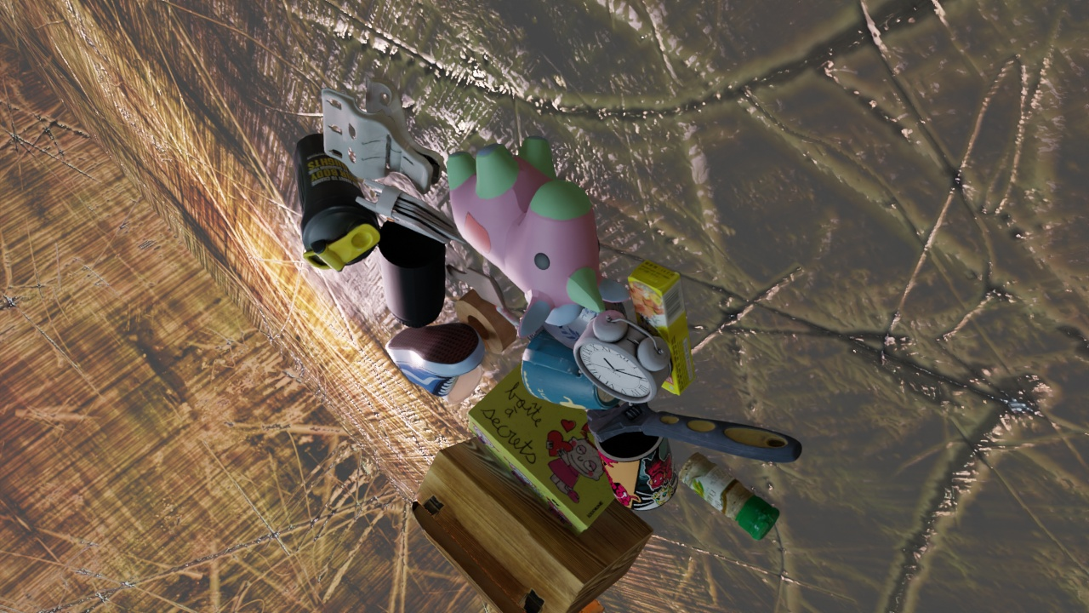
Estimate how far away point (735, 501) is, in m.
0.839
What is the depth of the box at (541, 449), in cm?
106.2
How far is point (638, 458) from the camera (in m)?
0.895
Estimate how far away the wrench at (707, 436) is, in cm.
82.0
